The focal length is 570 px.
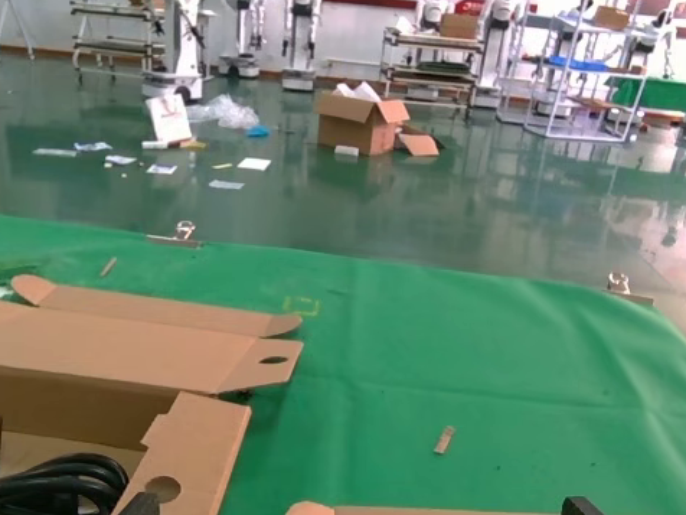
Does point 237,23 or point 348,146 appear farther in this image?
point 237,23

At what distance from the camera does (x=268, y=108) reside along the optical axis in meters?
5.469

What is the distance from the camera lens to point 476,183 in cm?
399.9

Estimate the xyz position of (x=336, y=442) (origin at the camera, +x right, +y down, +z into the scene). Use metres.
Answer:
(-0.005, 0.143, 0.434)

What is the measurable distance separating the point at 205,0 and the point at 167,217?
4016mm

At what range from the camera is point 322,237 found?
9.764 feet

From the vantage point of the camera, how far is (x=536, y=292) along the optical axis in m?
0.709

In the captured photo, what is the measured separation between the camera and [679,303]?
8.667 feet

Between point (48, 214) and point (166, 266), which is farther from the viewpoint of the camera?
point (48, 214)

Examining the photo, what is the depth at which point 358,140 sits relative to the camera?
4289 millimetres

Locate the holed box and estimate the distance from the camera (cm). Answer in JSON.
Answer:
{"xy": [188, 460], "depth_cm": 32.0}

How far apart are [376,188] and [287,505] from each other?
135.01 inches

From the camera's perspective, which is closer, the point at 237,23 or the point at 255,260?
the point at 255,260

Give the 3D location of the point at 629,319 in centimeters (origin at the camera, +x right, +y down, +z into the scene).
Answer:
(33.2, 7.2, 66.0)

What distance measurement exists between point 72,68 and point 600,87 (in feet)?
18.398

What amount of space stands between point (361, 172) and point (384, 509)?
369.0 centimetres

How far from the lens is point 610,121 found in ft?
18.542

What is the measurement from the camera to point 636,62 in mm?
5189
